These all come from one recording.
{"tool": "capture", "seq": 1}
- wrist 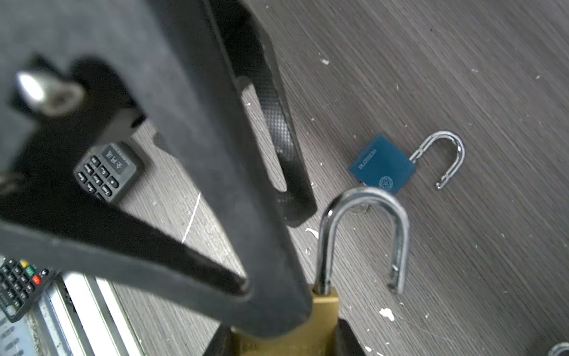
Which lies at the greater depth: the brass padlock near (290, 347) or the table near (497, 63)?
The table
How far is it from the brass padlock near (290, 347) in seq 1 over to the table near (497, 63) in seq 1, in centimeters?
24.0 centimetres
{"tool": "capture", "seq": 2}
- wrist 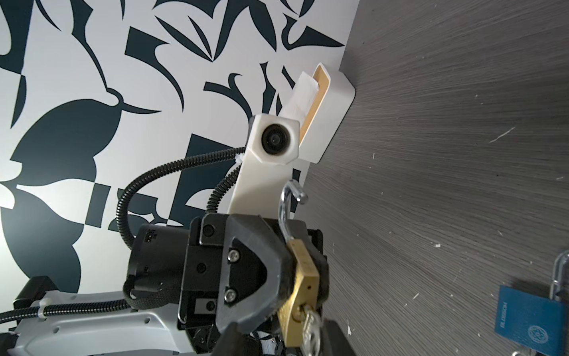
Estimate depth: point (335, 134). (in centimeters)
57.7 centimetres
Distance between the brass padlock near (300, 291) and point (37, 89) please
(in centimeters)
70.4 centimetres
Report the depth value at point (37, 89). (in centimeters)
54.5 centimetres
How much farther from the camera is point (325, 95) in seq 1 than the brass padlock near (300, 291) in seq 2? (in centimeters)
11.9 centimetres
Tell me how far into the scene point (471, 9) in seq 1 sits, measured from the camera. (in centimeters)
21.3 centimetres
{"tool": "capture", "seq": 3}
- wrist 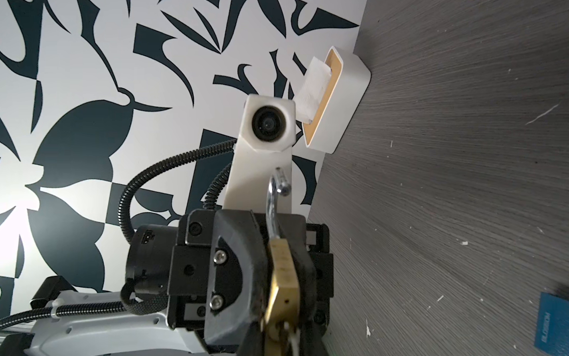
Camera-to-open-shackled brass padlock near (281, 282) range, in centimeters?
8.1 centimetres
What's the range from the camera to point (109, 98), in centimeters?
58.1 centimetres
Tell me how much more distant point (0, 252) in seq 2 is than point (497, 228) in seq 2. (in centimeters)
33.6 centimetres
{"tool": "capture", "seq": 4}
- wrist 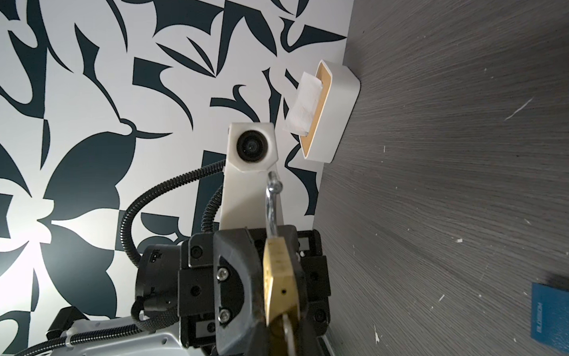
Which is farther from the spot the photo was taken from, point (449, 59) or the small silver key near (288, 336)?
Point (449, 59)
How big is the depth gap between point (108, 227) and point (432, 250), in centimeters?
34.2 centimetres
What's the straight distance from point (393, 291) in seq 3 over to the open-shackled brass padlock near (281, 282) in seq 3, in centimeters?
29.7 centimetres
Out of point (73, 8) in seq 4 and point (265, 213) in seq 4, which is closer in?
Point (265, 213) in seq 4
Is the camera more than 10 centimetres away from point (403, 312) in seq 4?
Yes
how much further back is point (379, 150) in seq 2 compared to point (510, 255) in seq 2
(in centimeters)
20.1 centimetres
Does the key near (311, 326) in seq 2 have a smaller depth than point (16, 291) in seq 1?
Yes
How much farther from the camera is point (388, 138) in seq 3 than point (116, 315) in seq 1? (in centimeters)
17.3 centimetres
